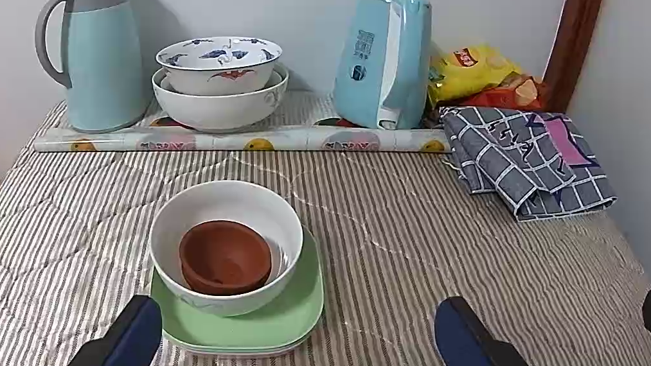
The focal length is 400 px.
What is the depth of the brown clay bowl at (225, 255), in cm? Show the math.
True span ≈ 7.2 cm
Edge pixels: (180, 262), (272, 253)
Span in the image = sqrt((272 - 180)^2 + (262 - 253)^2) = 92 px
Depth = focal length * true span / span in the image = 400 * 7.2 / 92 = 31.3 cm
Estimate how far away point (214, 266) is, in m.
0.30
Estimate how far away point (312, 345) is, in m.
0.32
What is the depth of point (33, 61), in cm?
56.7
